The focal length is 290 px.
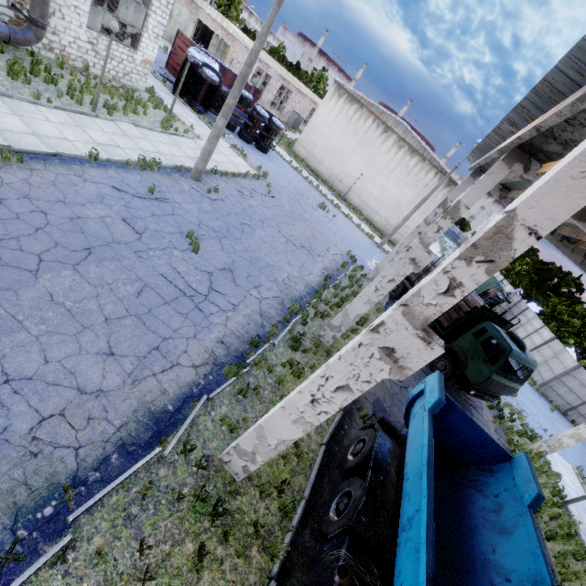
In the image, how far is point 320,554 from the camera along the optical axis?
506 centimetres

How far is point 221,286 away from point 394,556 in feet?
25.6

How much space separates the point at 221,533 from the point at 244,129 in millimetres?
26085

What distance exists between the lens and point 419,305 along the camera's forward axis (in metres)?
3.43

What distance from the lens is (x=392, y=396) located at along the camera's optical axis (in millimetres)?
11336

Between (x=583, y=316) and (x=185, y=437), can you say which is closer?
(x=185, y=437)

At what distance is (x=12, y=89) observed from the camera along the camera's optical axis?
407 inches

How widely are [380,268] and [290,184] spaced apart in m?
11.6

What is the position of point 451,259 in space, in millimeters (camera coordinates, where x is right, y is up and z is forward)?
(1737, 365, 3203)

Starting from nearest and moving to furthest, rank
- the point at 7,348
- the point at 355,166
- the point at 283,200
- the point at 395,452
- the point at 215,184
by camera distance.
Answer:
the point at 7,348 → the point at 395,452 → the point at 215,184 → the point at 283,200 → the point at 355,166

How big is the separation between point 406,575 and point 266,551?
105 inches

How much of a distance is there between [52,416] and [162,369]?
203 centimetres

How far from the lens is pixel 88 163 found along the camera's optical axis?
1002 cm

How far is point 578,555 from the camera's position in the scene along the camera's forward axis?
36.3 ft

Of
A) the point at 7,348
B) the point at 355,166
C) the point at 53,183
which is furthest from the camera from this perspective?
the point at 355,166

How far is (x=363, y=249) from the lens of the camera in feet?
77.0

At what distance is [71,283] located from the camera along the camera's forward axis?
6.68 m

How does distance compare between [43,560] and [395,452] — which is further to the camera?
[395,452]

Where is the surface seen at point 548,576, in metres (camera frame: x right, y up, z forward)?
(4.25, -4.70, 4.86)

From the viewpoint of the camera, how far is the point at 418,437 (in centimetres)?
596

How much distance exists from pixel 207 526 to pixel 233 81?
30.9 metres

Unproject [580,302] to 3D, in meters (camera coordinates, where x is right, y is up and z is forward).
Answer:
(38.70, -1.29, 39.38)

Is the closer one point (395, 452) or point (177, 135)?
point (395, 452)
